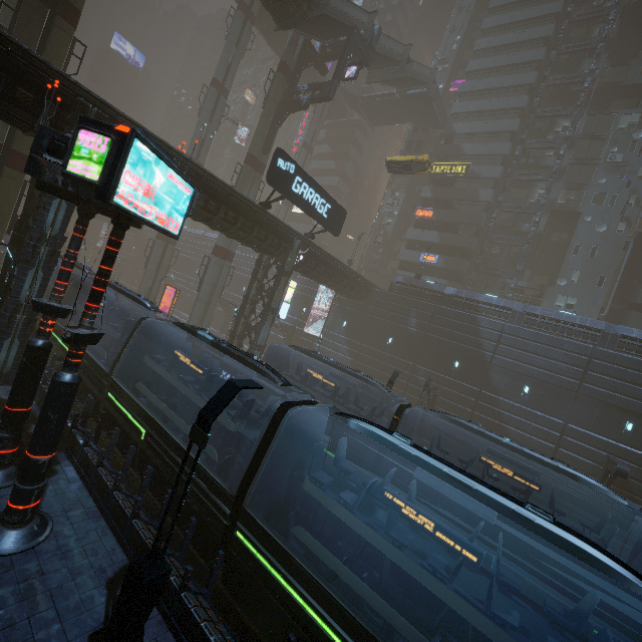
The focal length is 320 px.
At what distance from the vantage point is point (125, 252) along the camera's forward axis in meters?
68.4

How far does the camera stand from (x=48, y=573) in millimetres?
6922

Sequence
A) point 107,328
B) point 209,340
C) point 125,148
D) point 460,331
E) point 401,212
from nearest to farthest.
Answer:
point 125,148
point 209,340
point 107,328
point 460,331
point 401,212

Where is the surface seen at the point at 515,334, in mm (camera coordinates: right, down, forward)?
(15977, 1115, 26422)

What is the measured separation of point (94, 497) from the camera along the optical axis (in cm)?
922

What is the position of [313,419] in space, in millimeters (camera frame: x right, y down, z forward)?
(-216, 2838, 9219)

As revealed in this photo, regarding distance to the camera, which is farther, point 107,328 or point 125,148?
point 107,328

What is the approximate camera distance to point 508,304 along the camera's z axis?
91.0 feet

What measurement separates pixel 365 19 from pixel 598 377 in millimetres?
35532

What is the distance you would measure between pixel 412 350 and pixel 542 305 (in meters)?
17.7

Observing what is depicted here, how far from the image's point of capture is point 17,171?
734 inches

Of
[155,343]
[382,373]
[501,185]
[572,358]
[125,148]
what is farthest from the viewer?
[501,185]

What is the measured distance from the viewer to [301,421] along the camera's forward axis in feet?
28.7

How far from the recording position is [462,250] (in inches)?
1566

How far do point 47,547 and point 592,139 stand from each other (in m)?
54.1

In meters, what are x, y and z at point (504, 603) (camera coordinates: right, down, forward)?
(3.22, 4.97, 5.65)

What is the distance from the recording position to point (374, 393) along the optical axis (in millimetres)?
32312

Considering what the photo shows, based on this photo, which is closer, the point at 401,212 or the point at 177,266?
the point at 401,212

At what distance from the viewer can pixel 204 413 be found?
520 centimetres

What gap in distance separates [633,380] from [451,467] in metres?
24.2

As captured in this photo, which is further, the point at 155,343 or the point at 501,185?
the point at 501,185

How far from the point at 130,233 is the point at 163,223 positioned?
73.6 m

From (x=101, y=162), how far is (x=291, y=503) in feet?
32.0
